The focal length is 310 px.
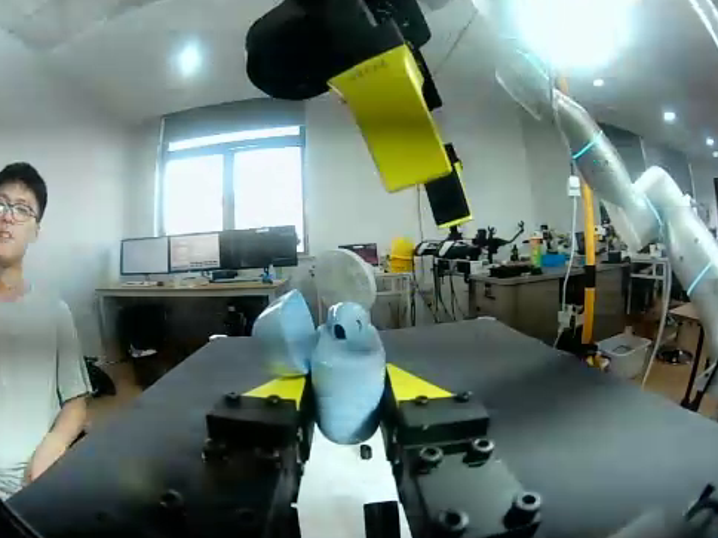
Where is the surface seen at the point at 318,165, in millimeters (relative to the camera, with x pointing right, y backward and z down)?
(-372, -2745, -953)

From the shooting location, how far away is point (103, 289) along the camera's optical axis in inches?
75.97

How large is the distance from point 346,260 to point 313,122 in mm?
1975

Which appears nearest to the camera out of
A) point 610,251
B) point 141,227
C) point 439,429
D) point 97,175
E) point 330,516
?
point 439,429

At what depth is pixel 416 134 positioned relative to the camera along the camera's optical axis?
4.11 inches

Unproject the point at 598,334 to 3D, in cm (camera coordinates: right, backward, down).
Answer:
(160.7, -160.9, 46.4)

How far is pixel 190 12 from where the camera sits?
4.412ft

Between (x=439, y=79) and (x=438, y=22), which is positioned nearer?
(x=438, y=22)

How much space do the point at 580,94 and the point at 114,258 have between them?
15.451 feet

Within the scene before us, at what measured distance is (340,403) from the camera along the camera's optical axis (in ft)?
0.32

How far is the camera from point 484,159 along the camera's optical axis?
267.9 centimetres

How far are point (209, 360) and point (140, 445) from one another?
29.5 centimetres

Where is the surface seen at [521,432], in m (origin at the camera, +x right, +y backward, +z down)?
(0.166, -0.256, 0.169)

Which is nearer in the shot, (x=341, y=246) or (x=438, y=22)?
(x=438, y=22)

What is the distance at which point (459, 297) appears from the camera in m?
2.24

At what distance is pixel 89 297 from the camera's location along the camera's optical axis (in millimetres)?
1863

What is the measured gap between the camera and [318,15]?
0.12 meters

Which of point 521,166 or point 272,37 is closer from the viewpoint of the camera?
point 272,37

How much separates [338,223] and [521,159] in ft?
6.34

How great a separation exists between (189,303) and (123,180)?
1.39 meters

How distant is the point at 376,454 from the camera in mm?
252

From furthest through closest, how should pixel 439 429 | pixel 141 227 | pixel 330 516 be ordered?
pixel 141 227, pixel 330 516, pixel 439 429

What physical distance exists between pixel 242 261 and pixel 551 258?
7.232ft
